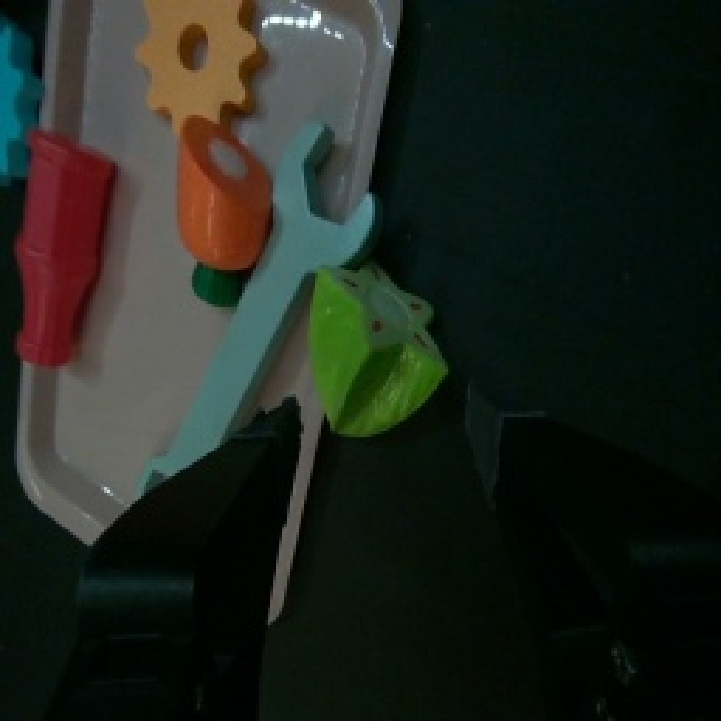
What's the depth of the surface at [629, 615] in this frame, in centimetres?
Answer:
About 7.1 cm.
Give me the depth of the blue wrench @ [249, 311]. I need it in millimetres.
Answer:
About 217 mm.
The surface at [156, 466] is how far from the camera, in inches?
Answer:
About 9.6 in.
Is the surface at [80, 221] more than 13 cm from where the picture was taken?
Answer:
Yes.
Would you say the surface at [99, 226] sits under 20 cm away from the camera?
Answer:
No.
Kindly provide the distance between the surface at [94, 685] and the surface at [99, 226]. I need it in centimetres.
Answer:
About 24.0 cm.
